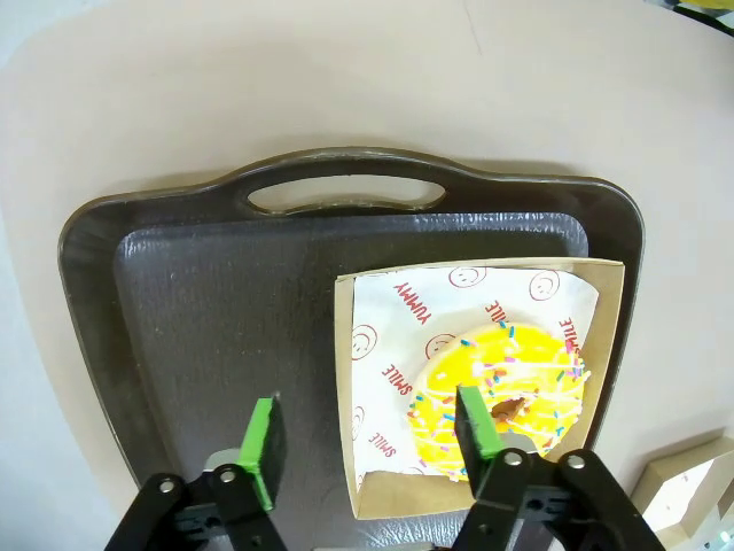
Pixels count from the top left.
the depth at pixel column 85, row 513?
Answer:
Around 27.0 cm.
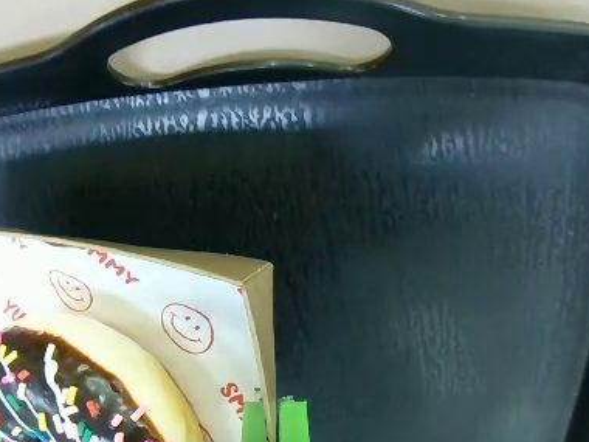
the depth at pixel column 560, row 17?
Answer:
Around 16.1 cm.
